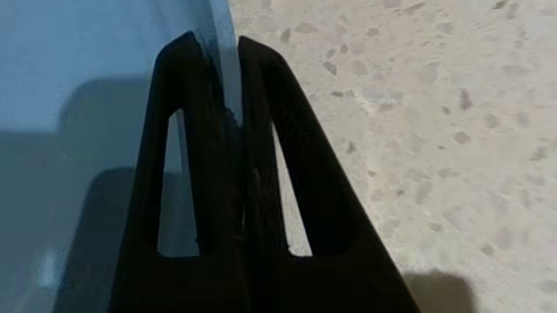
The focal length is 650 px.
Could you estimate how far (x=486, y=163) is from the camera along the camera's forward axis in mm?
147

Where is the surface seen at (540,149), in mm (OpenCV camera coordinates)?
(54, -2, 147)

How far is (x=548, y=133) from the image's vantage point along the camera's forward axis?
14.7 centimetres

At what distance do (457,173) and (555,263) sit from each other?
25mm

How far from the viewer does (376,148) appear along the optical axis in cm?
14.9

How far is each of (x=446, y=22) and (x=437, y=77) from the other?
0.042ft

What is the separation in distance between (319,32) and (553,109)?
5.2 cm

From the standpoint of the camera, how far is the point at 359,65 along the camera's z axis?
151 millimetres

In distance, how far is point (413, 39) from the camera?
0.496 feet

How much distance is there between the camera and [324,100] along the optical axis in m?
0.150

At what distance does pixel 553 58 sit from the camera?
149 mm

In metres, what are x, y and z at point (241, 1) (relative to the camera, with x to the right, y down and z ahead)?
(-0.009, -0.037, 0.154)

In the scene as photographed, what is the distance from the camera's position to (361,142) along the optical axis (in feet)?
0.487

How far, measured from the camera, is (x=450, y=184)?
5.79 inches

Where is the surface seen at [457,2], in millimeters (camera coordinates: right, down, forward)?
(40, -35, 152)
